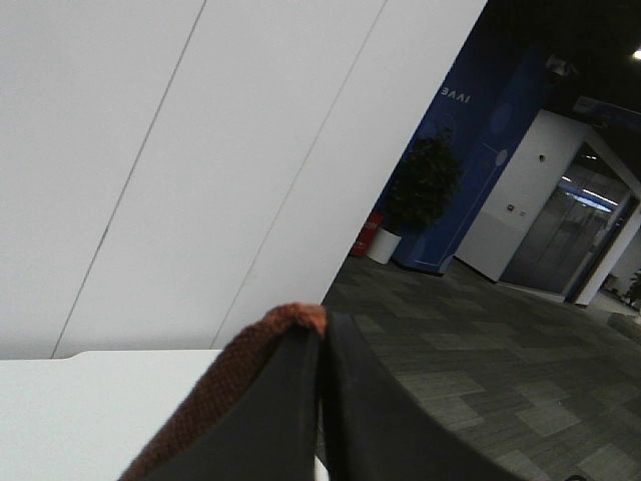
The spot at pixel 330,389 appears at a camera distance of 10.0 cm.
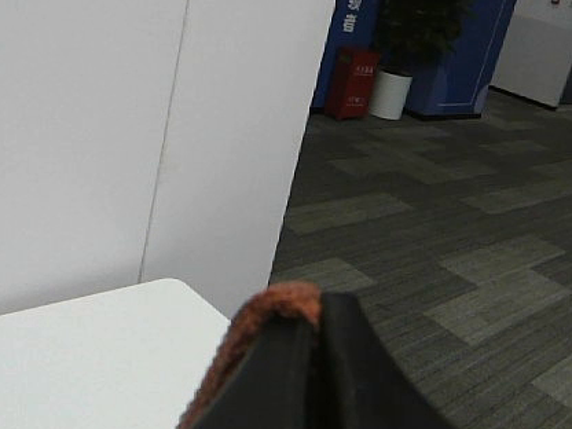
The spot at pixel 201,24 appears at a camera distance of 111.7 cm.
